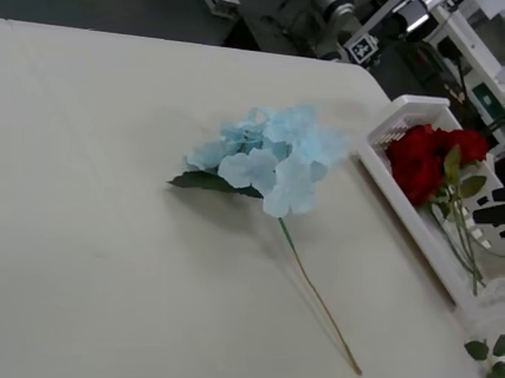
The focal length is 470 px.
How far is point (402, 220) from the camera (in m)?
0.748
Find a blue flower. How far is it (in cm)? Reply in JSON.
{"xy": [259, 168], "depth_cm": 44.2}
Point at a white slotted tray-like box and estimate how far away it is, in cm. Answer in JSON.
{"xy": [371, 150], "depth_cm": 75.0}
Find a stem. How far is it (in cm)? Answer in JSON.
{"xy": [351, 359], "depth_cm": 51.5}
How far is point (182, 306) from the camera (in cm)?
40.5
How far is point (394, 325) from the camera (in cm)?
60.5
